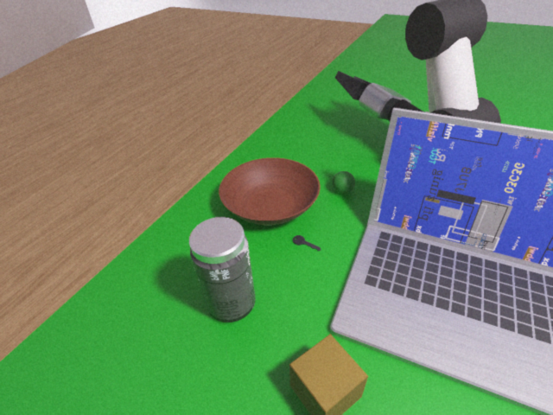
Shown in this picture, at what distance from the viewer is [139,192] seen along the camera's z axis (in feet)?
6.574

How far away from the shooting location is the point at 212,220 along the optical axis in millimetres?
417

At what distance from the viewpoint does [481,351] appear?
16.22 inches

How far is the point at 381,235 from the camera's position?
557mm

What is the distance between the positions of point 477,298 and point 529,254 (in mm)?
110

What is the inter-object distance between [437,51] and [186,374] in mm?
560

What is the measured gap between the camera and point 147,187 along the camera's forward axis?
2.037 metres

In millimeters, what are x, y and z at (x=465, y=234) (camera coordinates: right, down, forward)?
(282, 41, 519)

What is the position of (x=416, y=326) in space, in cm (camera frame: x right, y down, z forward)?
(17.8, 15.0, 43.9)

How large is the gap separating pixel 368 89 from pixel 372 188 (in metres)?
0.206

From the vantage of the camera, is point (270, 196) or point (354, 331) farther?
point (270, 196)

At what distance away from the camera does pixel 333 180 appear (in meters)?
0.642

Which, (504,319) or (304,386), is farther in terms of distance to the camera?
(504,319)

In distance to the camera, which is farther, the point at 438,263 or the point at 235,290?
the point at 438,263

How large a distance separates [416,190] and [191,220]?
0.380 m

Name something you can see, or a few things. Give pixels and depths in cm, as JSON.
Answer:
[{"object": "jar", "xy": [223, 268], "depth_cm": 38.7}, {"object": "ball", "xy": [343, 182], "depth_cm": 62.9}, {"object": "bowl", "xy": [270, 190], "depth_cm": 66.8}, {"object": "block", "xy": [327, 379], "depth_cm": 35.2}]

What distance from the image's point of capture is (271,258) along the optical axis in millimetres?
547

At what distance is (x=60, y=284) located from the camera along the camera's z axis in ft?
5.038
